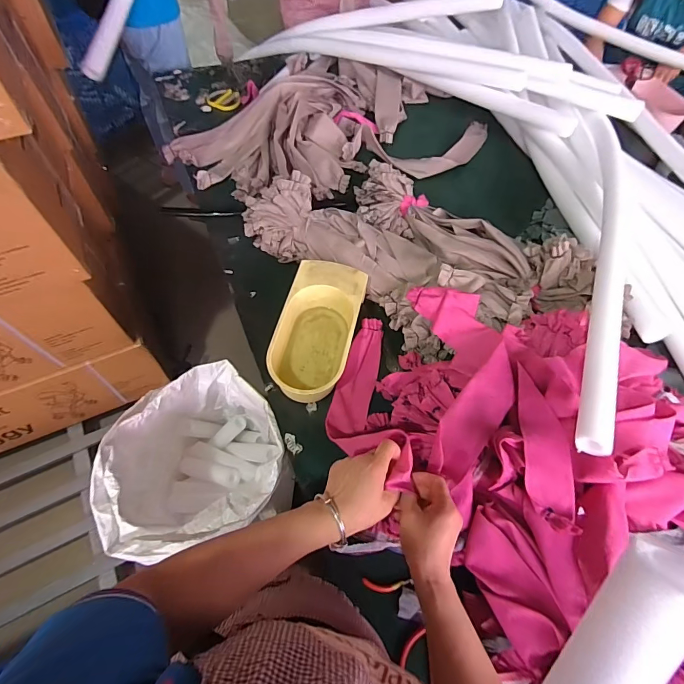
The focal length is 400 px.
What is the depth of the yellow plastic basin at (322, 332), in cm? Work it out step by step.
Edge pixels: (337, 263), (292, 400)
Actual size ≈ 29.4 cm
Apparent size = √((337 − 292)² + (400 − 263)²) = 144 px
Distance = focal length × actual size ÷ apparent size = 400 × 29.4 ÷ 144 = 81.7 cm
